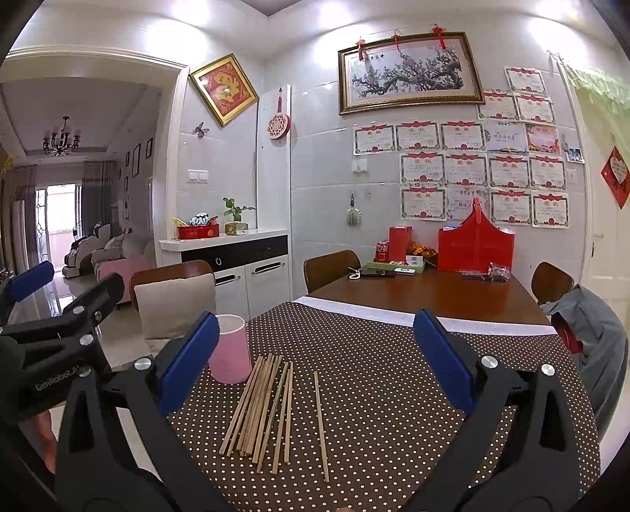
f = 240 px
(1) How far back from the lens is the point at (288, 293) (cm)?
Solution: roughly 181.5 cm
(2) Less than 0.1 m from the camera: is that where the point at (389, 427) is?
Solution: no
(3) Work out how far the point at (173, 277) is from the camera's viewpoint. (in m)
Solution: roughly 0.890 m
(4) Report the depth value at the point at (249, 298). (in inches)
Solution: roughly 58.6 in
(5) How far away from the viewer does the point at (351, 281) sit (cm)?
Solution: roughly 97.3 cm
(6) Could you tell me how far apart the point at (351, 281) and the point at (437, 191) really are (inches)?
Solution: roughly 30.8 in
